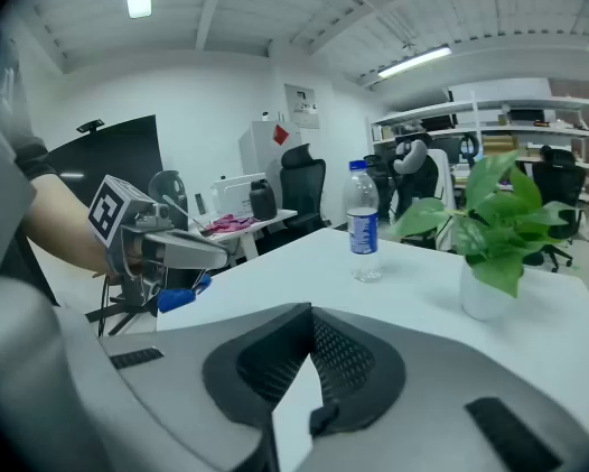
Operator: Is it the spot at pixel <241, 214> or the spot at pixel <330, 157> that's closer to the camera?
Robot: the spot at pixel <241, 214>
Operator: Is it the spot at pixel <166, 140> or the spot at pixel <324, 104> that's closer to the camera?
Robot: the spot at pixel <166, 140>
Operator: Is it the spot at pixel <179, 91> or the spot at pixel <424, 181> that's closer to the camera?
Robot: the spot at pixel <424, 181>
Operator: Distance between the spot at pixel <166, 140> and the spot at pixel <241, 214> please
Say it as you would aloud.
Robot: one hundred thirty-four centimetres
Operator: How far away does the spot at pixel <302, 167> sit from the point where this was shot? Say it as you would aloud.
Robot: one hundred twenty-nine centimetres
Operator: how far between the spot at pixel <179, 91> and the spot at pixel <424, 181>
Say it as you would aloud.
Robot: two hundred fifty-four centimetres
